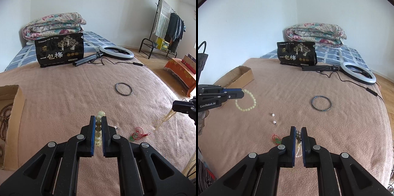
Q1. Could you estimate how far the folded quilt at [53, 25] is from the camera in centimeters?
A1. 70 centimetres

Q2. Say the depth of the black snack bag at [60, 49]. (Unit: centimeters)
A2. 37 centimetres

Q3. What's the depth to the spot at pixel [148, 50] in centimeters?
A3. 189 centimetres

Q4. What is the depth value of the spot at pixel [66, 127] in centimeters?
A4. 22 centimetres

